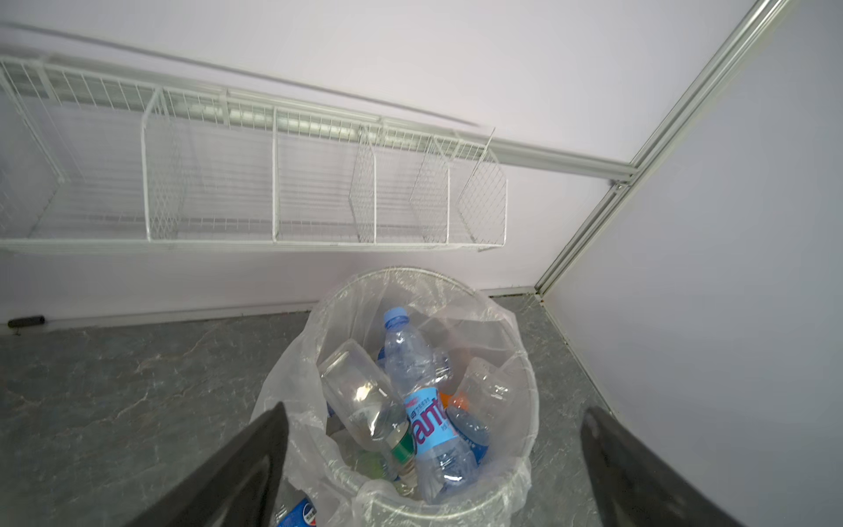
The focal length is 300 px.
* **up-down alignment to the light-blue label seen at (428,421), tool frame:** 17 cm down.
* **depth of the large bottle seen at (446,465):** 27 cm.
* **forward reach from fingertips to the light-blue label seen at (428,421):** 12 cm.
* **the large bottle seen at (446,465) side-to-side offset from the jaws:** 2 cm to the right.
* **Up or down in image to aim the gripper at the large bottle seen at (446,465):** Down.
